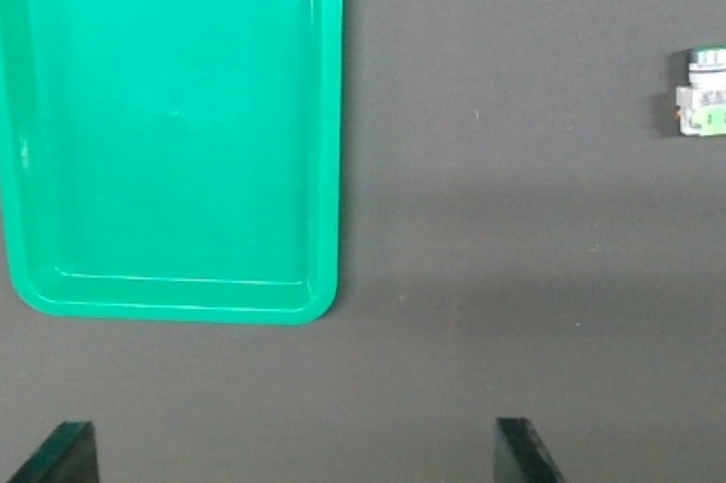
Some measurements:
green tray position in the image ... (331, 95)
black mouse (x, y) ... Black mouse not visible
